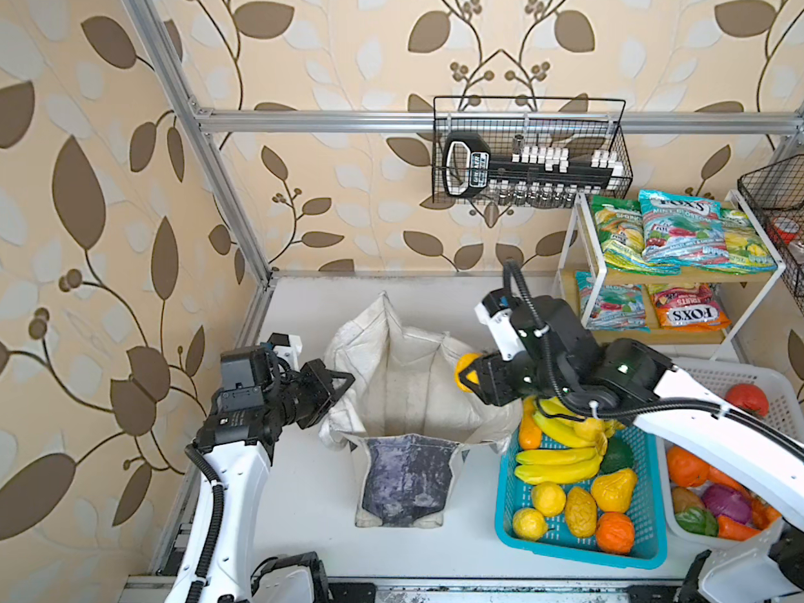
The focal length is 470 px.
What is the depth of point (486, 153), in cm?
82.8
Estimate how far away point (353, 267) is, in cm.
125.4
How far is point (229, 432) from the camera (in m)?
0.559
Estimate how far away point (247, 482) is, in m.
0.500
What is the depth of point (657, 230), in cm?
76.8
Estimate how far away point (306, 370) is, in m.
0.701
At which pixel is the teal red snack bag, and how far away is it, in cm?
(679, 230), 75.7 cm
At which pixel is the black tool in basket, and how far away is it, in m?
(468, 166), 0.851 m
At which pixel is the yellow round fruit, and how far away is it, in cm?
(529, 524), 79.0 cm
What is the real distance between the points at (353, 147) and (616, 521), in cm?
87.0
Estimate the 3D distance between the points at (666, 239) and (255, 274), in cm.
98.5
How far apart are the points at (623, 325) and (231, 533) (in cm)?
70.6
